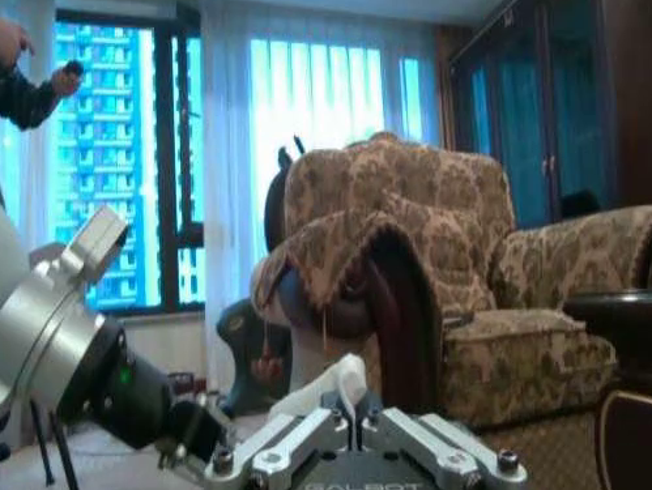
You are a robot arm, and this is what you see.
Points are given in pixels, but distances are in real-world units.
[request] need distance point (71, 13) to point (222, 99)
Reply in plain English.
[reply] A string stretched from point (71, 13) to point (222, 99) would measure 1.18 m.
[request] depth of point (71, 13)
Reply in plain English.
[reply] Seen from the camera, point (71, 13) lies at a depth of 3.20 m.
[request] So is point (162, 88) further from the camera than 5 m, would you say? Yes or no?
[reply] No
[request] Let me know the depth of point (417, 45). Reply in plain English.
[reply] The camera's distance to point (417, 45) comes out to 4.05 m.
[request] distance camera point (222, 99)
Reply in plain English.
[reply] Point (222, 99) is at a depth of 3.45 m.
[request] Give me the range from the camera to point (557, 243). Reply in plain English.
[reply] The photo places point (557, 243) at a depth of 1.44 m.
